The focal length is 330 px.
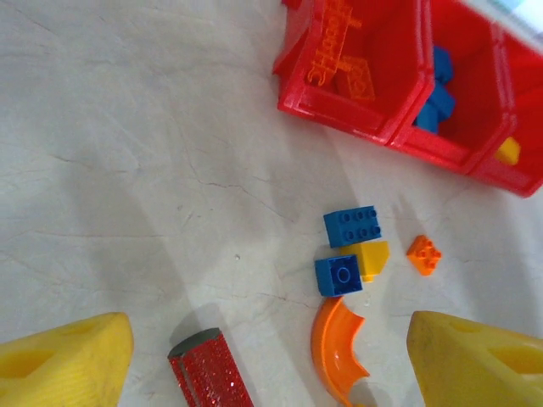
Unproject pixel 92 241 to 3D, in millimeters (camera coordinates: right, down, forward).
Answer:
(-120, 25, 229)

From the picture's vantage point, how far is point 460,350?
0.070 metres

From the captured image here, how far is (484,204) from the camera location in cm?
42.9

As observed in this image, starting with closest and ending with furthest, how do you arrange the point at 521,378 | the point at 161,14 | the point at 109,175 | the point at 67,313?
the point at 521,378
the point at 67,313
the point at 109,175
the point at 161,14

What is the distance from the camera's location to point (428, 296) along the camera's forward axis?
0.351 m

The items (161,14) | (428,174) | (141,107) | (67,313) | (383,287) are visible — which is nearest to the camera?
(67,313)

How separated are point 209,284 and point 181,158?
10.3cm

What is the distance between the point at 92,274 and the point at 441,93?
39.9 cm

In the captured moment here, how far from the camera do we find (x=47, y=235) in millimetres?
218

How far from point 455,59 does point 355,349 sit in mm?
365

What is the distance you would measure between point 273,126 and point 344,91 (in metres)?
0.087

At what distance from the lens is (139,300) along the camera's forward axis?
0.233 metres

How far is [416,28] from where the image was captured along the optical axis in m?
0.313

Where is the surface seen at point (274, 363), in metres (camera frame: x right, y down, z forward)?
(0.006, 0.126, 0.264)

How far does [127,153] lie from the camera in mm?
252

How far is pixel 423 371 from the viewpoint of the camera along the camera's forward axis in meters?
0.087

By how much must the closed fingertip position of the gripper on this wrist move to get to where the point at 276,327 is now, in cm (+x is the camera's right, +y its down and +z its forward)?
(0.7, 6.5, 17.9)

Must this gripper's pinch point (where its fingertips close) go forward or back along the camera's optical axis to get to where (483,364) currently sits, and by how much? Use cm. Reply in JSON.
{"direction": "back", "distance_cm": 2.9}

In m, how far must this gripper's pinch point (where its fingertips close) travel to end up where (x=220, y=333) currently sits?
0.144

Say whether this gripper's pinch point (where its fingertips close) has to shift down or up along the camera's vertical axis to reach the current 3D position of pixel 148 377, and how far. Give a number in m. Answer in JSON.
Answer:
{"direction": "down", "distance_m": 0.083}

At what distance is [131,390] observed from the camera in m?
0.219

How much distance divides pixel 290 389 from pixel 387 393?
0.102 metres

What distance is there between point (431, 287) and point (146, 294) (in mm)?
290

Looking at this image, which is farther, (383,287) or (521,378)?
(383,287)

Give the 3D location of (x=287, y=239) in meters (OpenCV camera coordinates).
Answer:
(0.018, 0.031, 0.294)

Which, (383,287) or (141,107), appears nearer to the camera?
(141,107)
